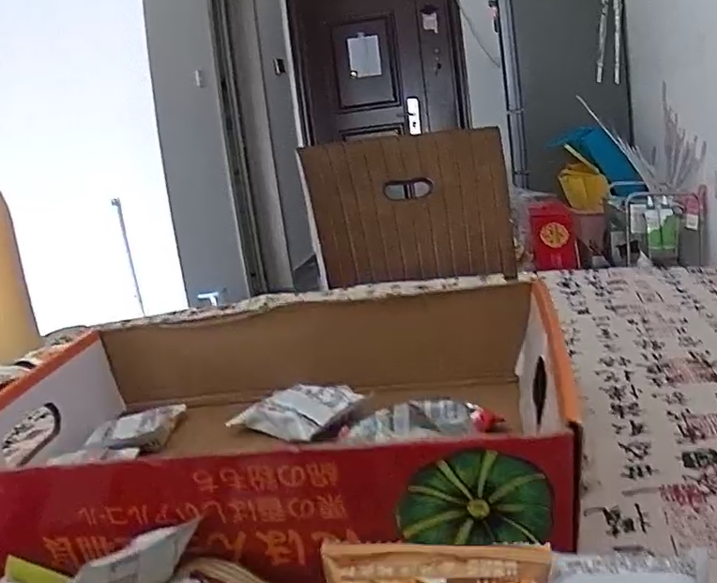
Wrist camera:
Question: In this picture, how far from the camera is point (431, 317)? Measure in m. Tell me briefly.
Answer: The z-distance from the camera to point (431, 317) is 0.458 m.

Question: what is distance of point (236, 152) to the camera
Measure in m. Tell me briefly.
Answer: Measured from the camera, point (236, 152) is 3.909 m away.

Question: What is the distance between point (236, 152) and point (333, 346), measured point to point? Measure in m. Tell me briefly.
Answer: A straight line from point (236, 152) to point (333, 346) would be 3.599 m long.

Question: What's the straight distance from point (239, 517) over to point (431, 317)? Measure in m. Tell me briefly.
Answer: Point (239, 517) and point (431, 317) sit about 0.231 m from each other.

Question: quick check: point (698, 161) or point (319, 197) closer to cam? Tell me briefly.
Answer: Comparing point (698, 161) with point (319, 197), the nearer to the camera is point (319, 197).

